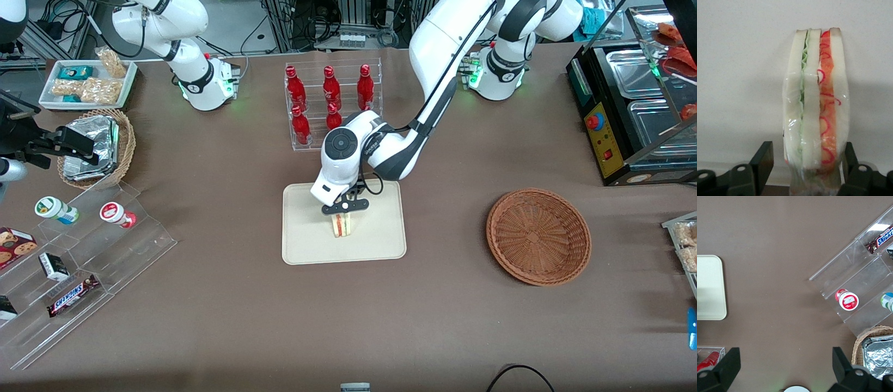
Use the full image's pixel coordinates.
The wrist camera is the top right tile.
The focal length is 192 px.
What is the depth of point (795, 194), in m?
0.131
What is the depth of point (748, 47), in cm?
20.3
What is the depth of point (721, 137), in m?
0.225
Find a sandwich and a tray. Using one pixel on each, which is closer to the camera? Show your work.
Sandwich: at (816, 105), depth ≈ 14.7 cm
Tray: at (738, 41), depth ≈ 20.1 cm
Comparison: 14.7 < 20.1
Closer to the camera: sandwich
